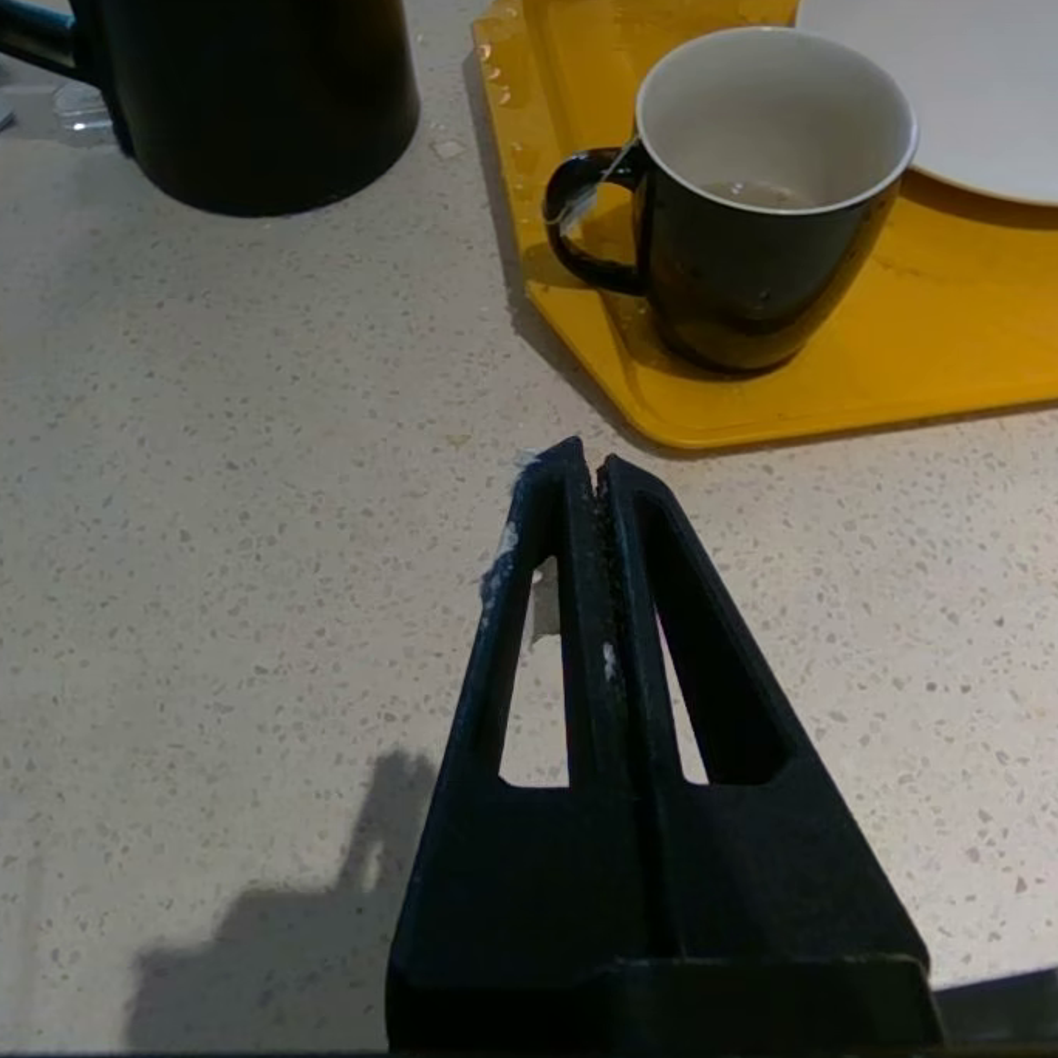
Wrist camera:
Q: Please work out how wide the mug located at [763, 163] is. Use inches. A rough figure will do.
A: 4 inches
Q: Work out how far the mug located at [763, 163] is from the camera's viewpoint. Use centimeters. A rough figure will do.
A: 38 centimeters
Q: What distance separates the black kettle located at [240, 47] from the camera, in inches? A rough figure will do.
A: 15 inches
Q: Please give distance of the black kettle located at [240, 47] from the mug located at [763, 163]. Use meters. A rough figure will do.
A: 0.20 meters
